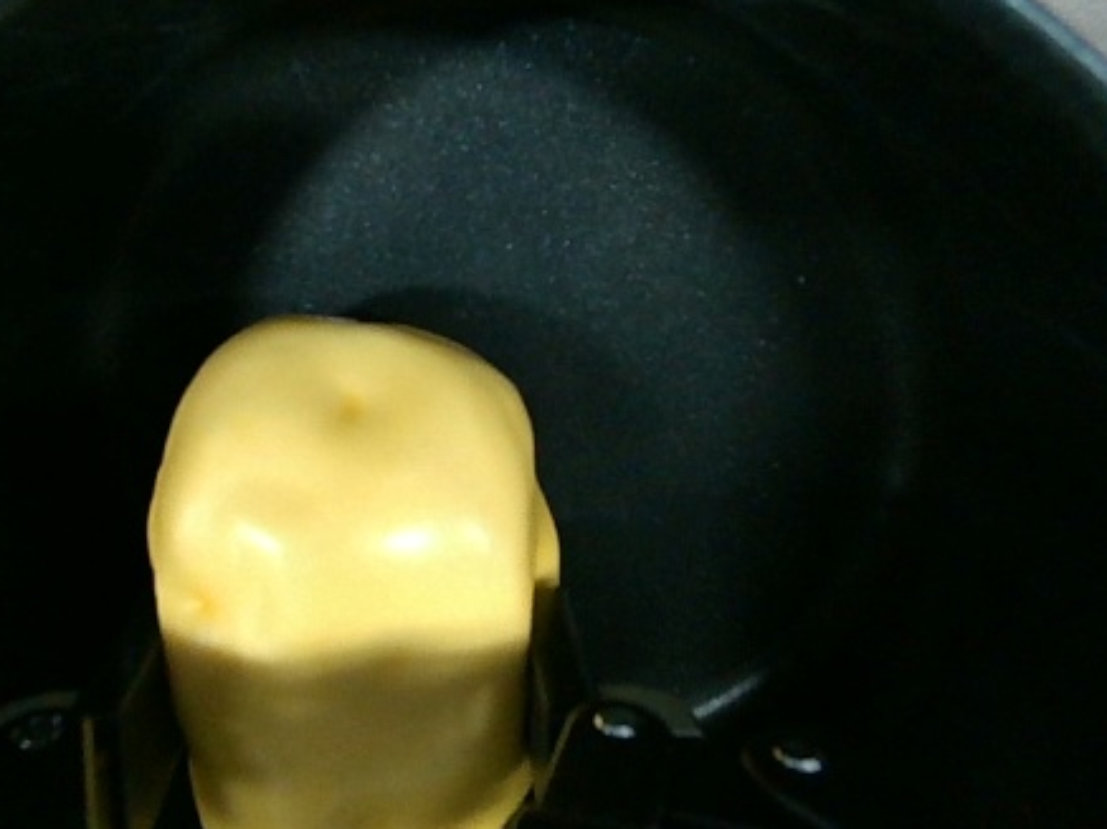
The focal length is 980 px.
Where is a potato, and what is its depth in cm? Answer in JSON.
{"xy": [345, 604], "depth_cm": 13.5}
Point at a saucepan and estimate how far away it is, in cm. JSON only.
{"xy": [670, 176], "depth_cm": 16.9}
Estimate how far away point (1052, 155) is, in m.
0.090
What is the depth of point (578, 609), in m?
0.189
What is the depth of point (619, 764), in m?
0.107
